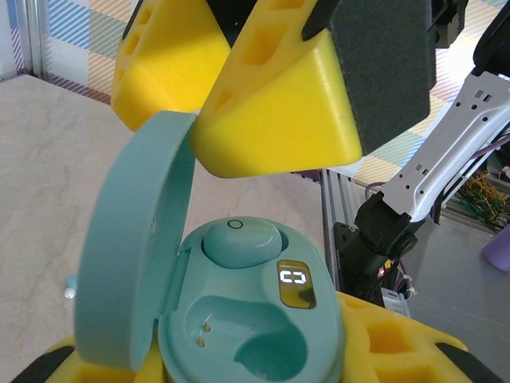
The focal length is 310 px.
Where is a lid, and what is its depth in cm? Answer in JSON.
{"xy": [127, 263], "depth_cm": 4.9}
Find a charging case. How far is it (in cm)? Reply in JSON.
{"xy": [251, 319], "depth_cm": 6.9}
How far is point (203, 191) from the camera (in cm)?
57.5
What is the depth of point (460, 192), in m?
0.927
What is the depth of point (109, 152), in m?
0.572
